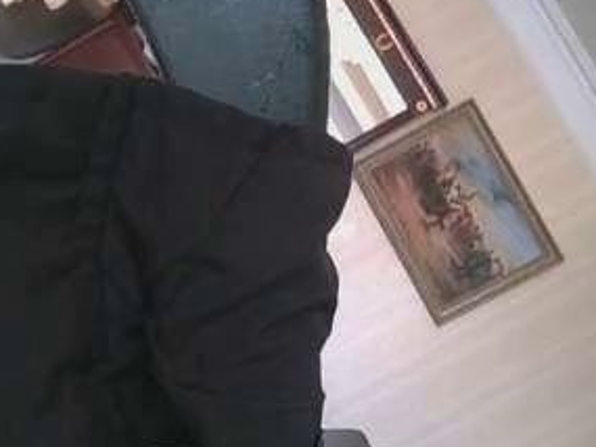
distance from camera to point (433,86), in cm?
368.2 cm
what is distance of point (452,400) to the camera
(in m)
3.666 m
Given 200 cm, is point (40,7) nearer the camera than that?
no
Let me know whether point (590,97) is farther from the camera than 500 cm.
no
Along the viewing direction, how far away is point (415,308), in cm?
369.2 cm
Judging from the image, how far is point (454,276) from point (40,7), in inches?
81.4 in
